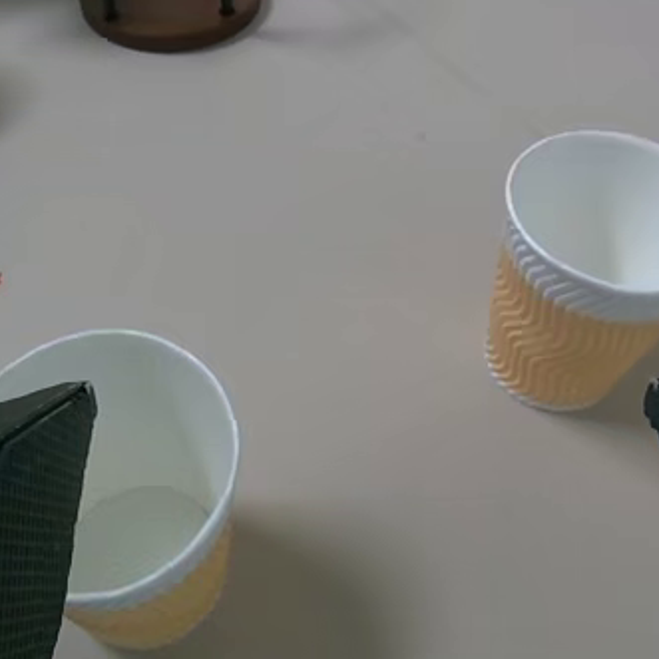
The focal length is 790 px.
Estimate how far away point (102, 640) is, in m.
0.24
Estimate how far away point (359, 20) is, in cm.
44.5
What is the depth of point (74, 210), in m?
0.36
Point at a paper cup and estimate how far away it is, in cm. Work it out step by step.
Pixel: (620, 229)
Edges: (596, 401), (631, 137)
Size in pixels = sqrt((631 - 596)**2 + (401 - 137)**2) = 266 px
Physical size ~ 9.7 cm
Distance from the camera = focal length * physical size / size in pixels = 790 * 9.7 / 266 = 28.8 cm
